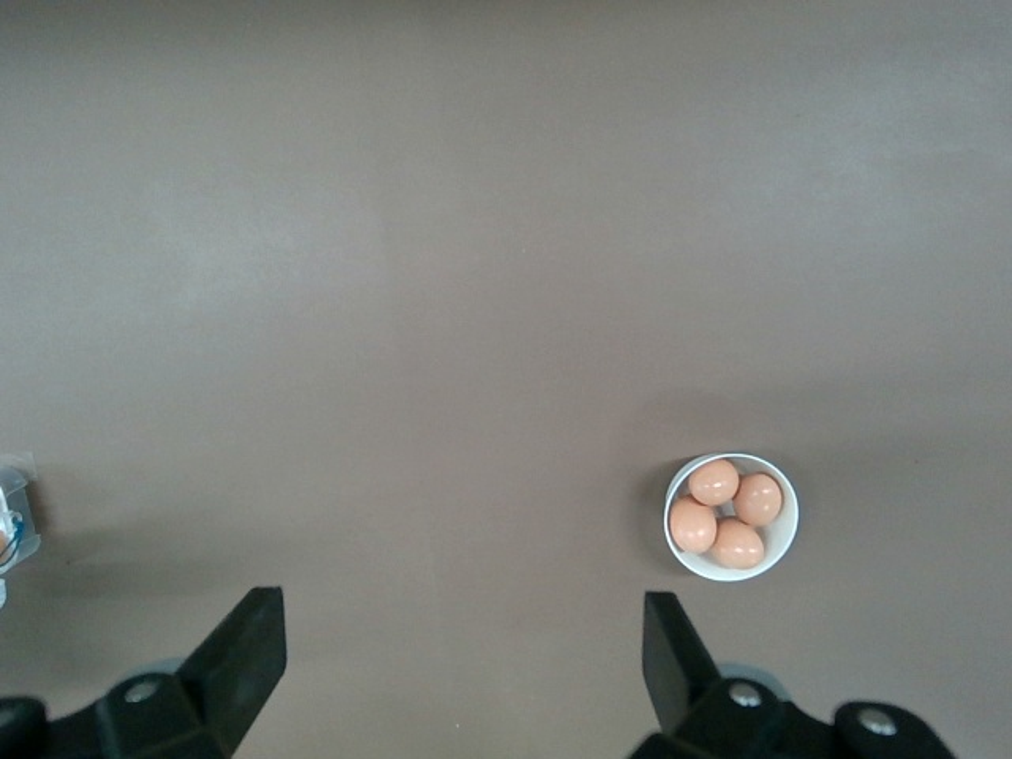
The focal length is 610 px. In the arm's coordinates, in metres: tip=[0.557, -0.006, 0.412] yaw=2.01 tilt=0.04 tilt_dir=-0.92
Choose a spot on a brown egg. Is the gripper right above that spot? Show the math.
Brown egg: at (690, 521)
Spot straight below the gripper: (509, 391)
Offset right in the picture ~ 0.158 m
Offset up in the picture ~ -0.111 m
Picture right, in the arm's axes = (cos(yaw), sin(yaw)) = (cos(2.01), sin(2.01)) = (-0.425, 0.905)
Picture up, in the arm's axes = (-sin(yaw), cos(yaw)) = (-0.905, -0.425)
Move = offset right * picture right + offset up * picture up = 0.158 * (-0.425, 0.905) + (-0.111) * (-0.905, -0.425) = (0.033, 0.190) m
Target = tip + move = (0.557, -0.006) + (0.033, 0.190) = (0.590, 0.184) m
Length of the move = sqrt(0.033**2 + 0.190**2) = 0.193 m
Lined up (within 0.02 m)? 0.193 >= 0.02, so no
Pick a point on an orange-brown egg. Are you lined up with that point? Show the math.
Orange-brown egg: at (715, 481)
Spot straight below the gripper: (509, 391)
Offset right in the picture ~ 0.179 m
Offset up in the picture ~ -0.074 m
Picture right, in the arm's axes = (cos(yaw), sin(yaw)) = (cos(2.01), sin(2.01)) = (-0.425, 0.905)
Picture up, in the arm's axes = (-sin(yaw), cos(yaw)) = (-0.905, -0.425)
Move = offset right * picture right + offset up * picture up = 0.179 * (-0.425, 0.905) + (-0.074) * (-0.905, -0.425) = (-0.009, 0.193) m
Target = tip + move = (0.557, -0.006) + (-0.009, 0.193) = (0.548, 0.187) m
Length of the move = sqrt((-0.009)**2 + 0.193**2) = 0.193 m
Lined up (within 0.02 m)? 0.193 >= 0.02, so no
